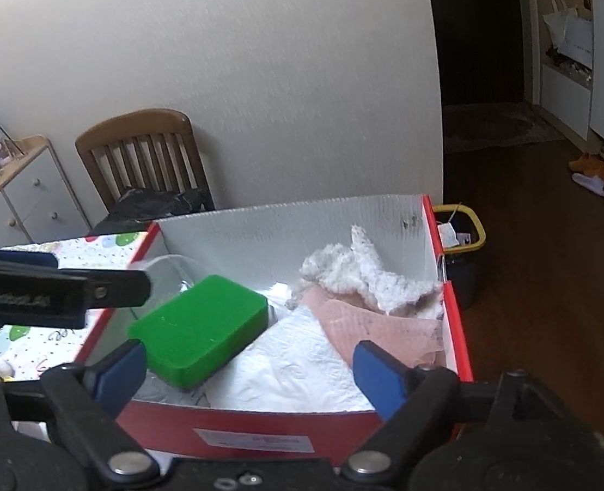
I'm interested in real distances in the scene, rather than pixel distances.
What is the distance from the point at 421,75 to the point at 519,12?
1975 millimetres

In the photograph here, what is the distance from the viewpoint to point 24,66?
1021 mm

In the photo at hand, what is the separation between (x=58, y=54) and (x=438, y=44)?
227.5cm

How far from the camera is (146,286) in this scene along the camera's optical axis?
0.196m

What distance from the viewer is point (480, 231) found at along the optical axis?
117.0 cm

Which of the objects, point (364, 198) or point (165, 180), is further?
point (165, 180)

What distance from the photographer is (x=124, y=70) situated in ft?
3.507

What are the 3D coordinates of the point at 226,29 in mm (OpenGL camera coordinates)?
(-195, 608, -1010)

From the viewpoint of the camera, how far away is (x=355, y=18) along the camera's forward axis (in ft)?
3.246

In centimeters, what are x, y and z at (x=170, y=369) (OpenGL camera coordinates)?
(-9.1, -8.8, -26.7)

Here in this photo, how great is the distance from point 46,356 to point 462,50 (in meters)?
2.834

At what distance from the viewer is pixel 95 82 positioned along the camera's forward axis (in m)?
1.083

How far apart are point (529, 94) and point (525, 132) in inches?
19.37

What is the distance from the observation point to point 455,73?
2482 mm

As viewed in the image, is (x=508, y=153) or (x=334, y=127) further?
(x=508, y=153)

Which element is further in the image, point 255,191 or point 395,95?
point 255,191

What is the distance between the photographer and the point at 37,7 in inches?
35.65

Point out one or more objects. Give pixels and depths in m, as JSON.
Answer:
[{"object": "green sponge", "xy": [200, 326], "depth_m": 0.306}, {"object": "white fluffy cloth", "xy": [363, 274], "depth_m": 0.295}, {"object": "yellow-rimmed bin", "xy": [461, 235], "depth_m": 1.246}, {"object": "red-and-white cardboard box", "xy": [288, 217], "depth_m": 0.396}, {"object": "white paper towel", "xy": [293, 371], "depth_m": 0.268}, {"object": "pink cloth", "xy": [379, 321], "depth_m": 0.254}]
